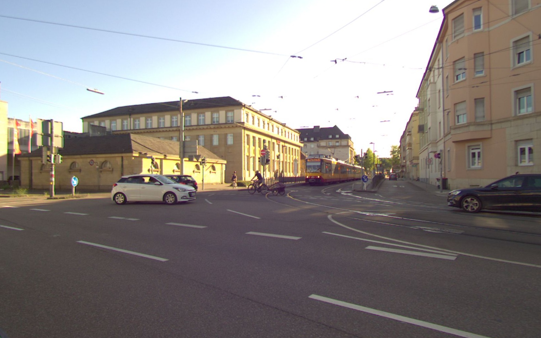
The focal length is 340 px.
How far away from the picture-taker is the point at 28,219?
11705mm

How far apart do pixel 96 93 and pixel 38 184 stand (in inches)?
678

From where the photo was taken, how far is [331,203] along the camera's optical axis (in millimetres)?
16369

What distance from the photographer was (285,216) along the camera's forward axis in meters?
11.1

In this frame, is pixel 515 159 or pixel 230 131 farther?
pixel 230 131

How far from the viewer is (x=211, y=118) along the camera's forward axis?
60985 millimetres

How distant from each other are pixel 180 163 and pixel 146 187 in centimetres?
2159

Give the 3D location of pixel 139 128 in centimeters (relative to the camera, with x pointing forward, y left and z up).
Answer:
(6589, 2534, 759)

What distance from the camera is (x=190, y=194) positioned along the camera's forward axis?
636 inches

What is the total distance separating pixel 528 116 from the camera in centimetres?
2249

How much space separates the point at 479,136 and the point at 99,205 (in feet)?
85.2

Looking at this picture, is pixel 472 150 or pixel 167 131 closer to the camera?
pixel 472 150

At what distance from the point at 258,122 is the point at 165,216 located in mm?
56374

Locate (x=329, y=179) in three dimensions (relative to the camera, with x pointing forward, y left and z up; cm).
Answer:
(3984, -685, -119)

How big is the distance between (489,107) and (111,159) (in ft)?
111

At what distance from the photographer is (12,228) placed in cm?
946

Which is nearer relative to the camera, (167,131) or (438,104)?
(438,104)

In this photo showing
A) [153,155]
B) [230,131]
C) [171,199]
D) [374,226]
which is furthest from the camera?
[230,131]

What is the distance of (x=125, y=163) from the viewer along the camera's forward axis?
34035 mm

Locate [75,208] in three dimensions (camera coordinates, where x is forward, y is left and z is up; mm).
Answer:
(15297, 8753, -1731)

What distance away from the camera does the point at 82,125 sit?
70.6 m

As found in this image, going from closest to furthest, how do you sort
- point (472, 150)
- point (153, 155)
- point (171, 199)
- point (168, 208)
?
1. point (168, 208)
2. point (171, 199)
3. point (472, 150)
4. point (153, 155)

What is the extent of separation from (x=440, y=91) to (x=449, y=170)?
9.21 metres
